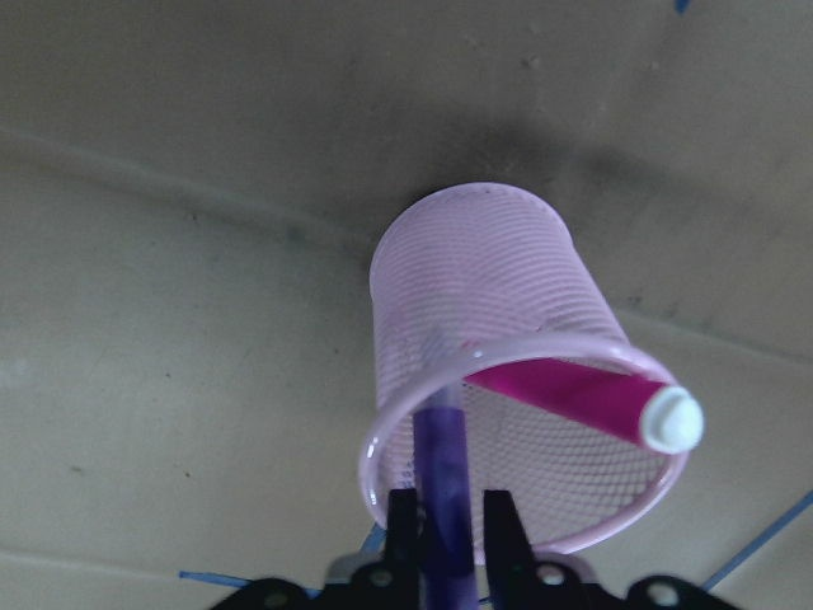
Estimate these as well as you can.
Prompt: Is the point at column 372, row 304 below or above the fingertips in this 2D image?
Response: above

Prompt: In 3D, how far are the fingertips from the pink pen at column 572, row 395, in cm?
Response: 4.6 centimetres

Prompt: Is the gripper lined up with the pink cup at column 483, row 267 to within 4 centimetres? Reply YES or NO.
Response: NO

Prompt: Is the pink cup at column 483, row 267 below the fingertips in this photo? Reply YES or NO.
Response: NO

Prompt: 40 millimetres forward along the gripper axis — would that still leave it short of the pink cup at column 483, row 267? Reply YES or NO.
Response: NO

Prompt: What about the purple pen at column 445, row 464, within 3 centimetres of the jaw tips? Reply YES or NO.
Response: YES

